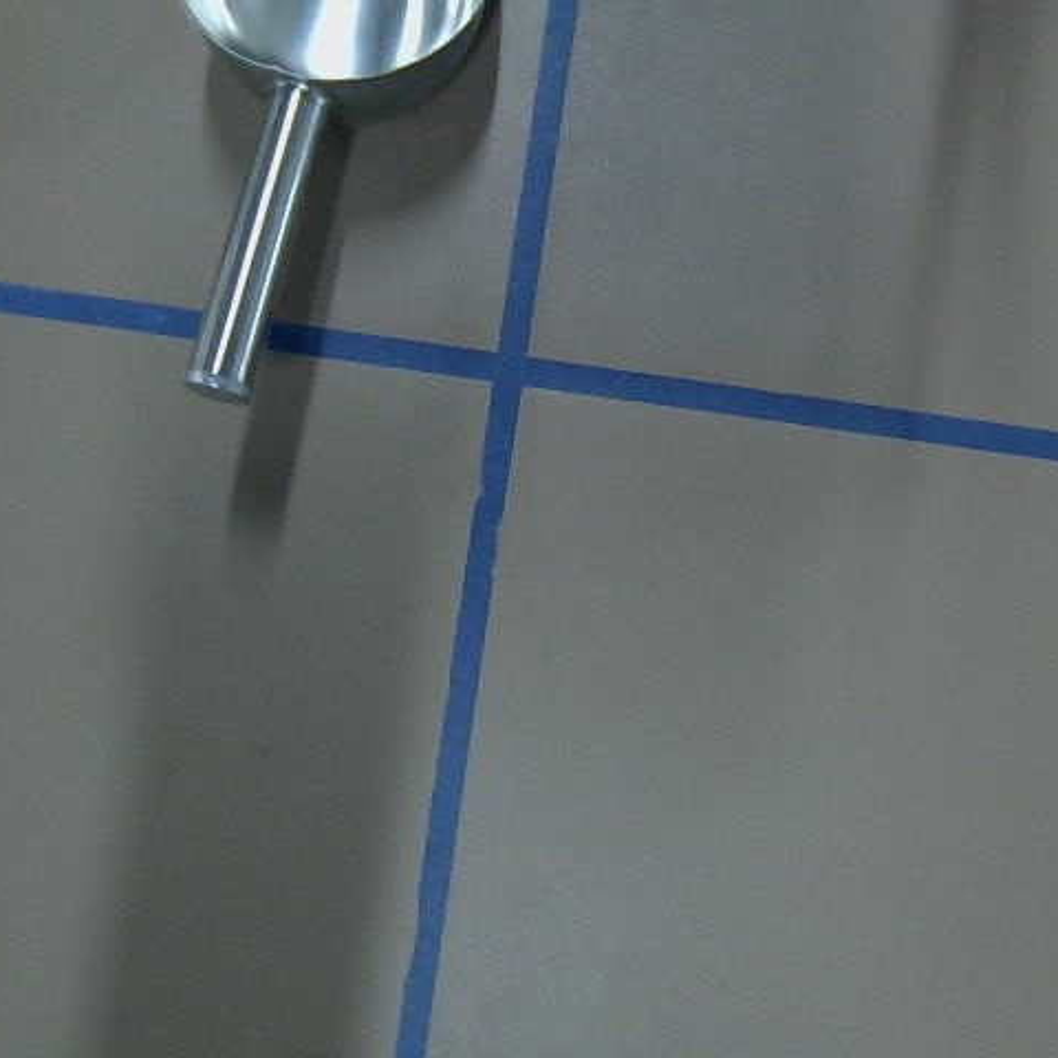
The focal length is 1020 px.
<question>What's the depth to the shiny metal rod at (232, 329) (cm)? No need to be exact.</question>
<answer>Around 29 cm</answer>
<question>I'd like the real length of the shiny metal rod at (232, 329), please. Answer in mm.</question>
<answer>Around 97 mm</answer>
